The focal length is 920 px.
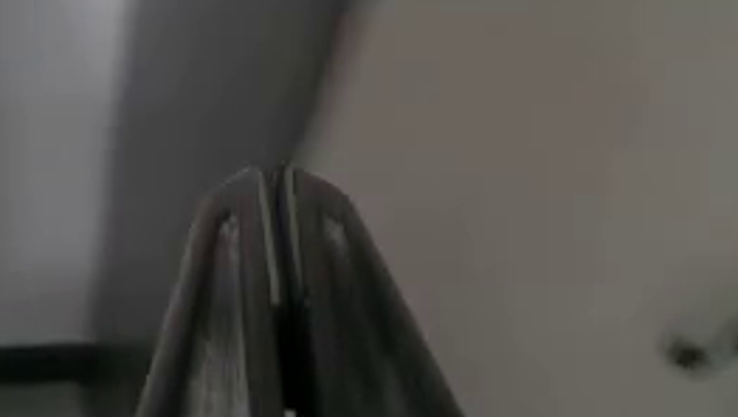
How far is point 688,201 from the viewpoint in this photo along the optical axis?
0.442 meters

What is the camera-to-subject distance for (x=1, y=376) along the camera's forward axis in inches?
37.63

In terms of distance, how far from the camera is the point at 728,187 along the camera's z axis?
444 millimetres

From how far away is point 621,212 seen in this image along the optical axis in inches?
17.09
